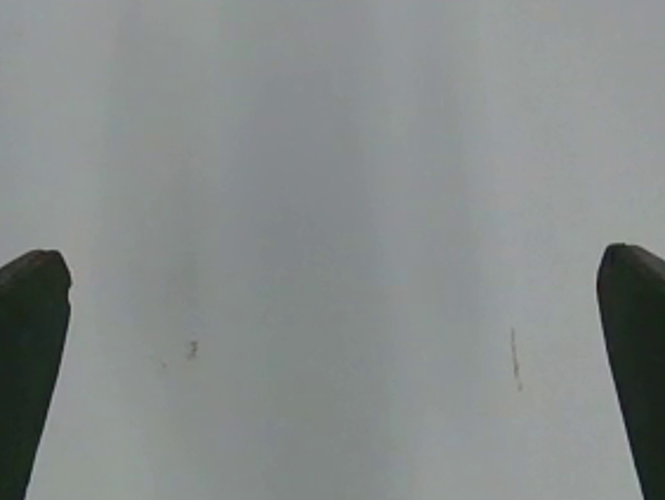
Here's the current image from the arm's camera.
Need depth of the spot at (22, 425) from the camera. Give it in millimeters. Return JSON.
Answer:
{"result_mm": 131}
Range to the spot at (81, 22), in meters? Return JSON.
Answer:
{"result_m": 0.445}
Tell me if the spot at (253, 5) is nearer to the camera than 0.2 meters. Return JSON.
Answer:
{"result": false}
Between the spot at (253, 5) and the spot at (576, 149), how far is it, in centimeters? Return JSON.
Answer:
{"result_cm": 16.6}
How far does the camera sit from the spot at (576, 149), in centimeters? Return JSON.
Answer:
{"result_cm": 40.6}
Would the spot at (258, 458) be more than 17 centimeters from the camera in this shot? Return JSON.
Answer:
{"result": true}
